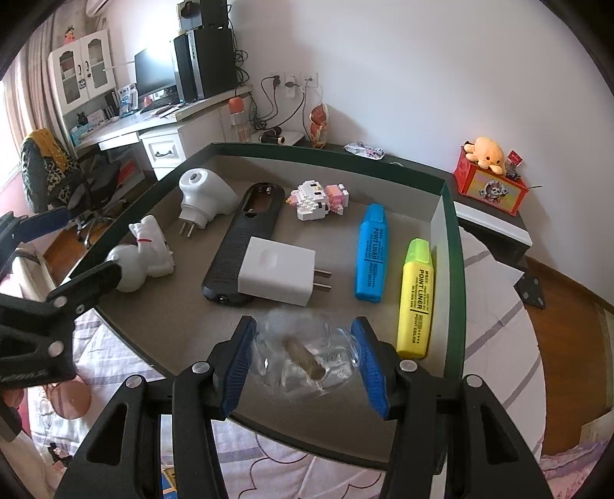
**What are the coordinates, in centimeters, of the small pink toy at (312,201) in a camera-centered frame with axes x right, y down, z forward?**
[0.9, -5.4, 20.5]

